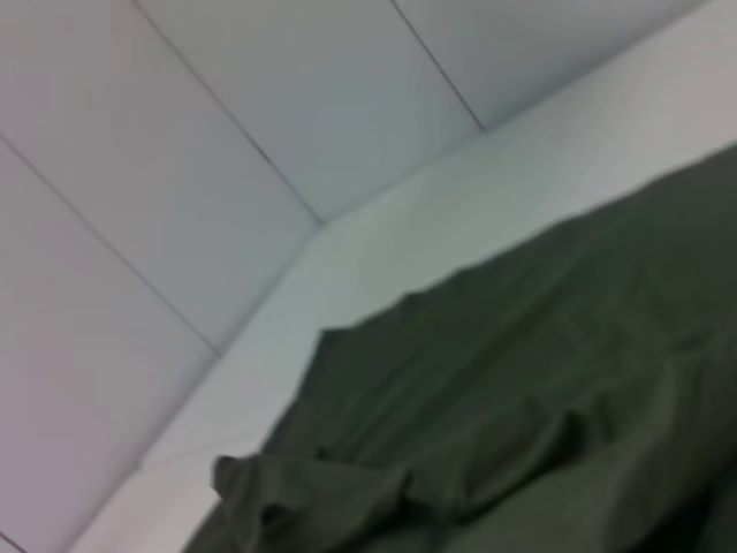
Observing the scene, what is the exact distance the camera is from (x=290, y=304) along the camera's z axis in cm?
109.9

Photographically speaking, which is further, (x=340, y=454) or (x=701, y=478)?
(x=340, y=454)

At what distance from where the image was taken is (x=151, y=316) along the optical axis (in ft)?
3.589

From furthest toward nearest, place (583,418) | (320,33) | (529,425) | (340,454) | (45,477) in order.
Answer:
1. (320,33)
2. (45,477)
3. (340,454)
4. (529,425)
5. (583,418)

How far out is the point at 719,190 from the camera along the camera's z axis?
51.4 centimetres

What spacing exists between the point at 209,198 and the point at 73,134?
23.6 centimetres

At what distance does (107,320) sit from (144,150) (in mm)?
294

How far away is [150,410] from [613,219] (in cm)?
75.2

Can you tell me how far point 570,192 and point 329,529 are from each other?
0.397 metres

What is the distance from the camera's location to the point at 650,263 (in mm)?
500

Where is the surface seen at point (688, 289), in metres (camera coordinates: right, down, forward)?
(0.199, 0.006, 0.447)

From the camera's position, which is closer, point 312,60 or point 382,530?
point 382,530

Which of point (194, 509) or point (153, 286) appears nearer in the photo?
point (194, 509)

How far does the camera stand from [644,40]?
3.014 feet

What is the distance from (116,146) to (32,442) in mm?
470

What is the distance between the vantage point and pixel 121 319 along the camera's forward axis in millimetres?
1061

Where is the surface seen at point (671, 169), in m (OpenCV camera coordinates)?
(0.250, -0.093, 0.593)

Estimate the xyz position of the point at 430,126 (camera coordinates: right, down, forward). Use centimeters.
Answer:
(8.9, -24.9, 112.7)

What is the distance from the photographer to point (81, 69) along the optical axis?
43.58 inches

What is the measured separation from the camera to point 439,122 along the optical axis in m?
1.116

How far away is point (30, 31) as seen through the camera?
106.3cm

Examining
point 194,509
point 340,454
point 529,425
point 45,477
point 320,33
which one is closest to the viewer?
point 529,425

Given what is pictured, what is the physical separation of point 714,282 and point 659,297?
0.036 meters
